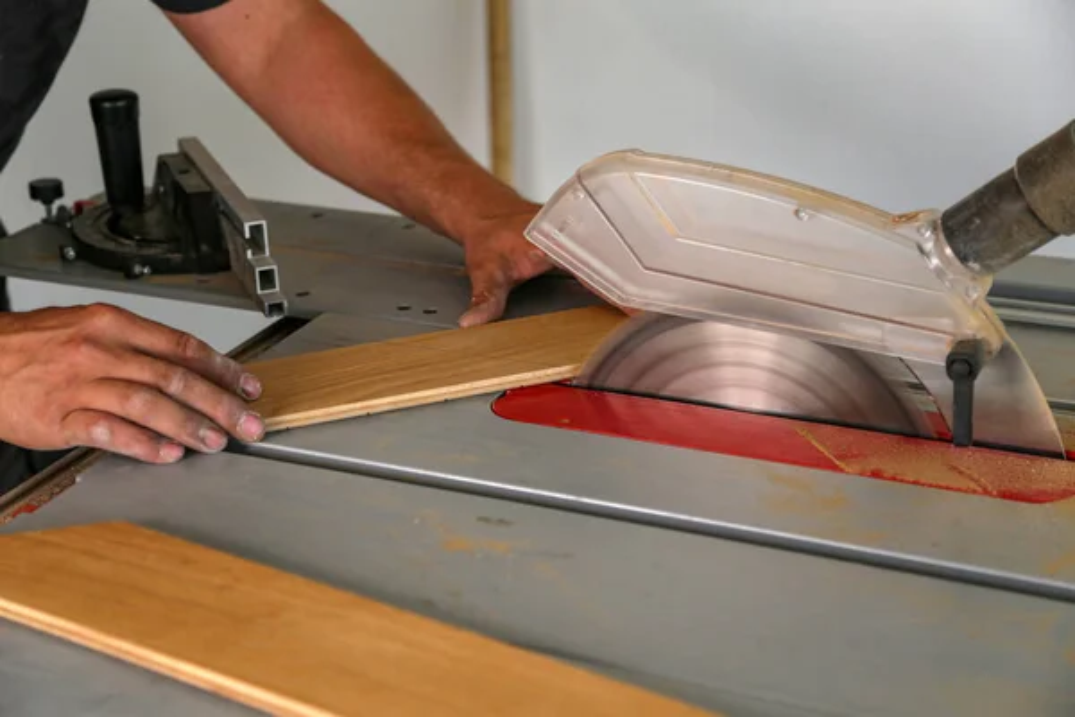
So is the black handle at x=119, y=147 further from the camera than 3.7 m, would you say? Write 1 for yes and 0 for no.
0
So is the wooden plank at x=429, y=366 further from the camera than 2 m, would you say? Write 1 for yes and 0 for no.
0
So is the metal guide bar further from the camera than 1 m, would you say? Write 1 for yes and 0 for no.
1
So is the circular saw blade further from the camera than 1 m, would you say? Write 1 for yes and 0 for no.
1
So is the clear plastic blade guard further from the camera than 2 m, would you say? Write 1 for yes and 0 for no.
0
